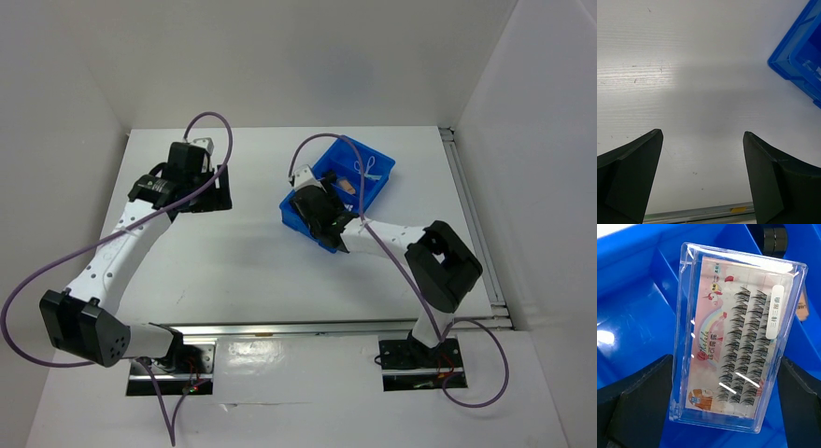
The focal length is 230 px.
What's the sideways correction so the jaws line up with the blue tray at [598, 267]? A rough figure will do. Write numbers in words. Left by eighty-one millimetres.
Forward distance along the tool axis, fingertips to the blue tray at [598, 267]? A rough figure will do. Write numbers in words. Forty-three millimetres.
